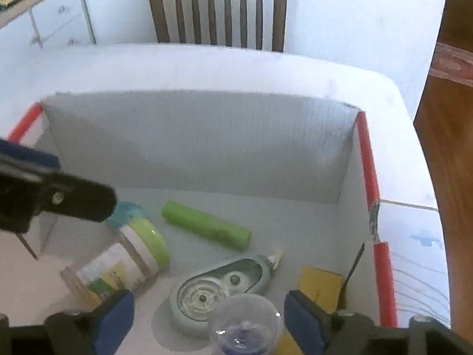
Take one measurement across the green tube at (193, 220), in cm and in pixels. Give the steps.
Physical span ≈ 8.2 cm
Opposite edges: (162, 209), (249, 241)
Span in the image = √((249 - 162)² + (241 - 209)²) = 93 px
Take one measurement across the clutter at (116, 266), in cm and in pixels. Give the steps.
Physical span ≈ 7.5 cm
Opposite edges: (78, 295), (160, 235)
Span in the image = √((160 - 78)² + (295 - 235)²) = 102 px
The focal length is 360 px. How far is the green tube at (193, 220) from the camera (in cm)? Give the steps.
Depth = focal length × physical span / span in the image = 360 × 8.2 / 93 = 31.7 cm
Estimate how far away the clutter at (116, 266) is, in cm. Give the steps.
Depth = focal length × physical span / span in the image = 360 × 7.5 / 102 = 26.5 cm
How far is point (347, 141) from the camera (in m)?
0.27
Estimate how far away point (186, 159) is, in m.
0.32
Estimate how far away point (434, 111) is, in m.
1.65
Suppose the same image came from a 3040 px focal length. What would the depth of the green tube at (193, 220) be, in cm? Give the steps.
Depth = focal length × physical span / span in the image = 3040 × 8.2 / 93 = 268.0 cm
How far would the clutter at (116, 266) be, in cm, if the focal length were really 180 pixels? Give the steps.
Depth = focal length × physical span / span in the image = 180 × 7.5 / 102 = 13.2 cm
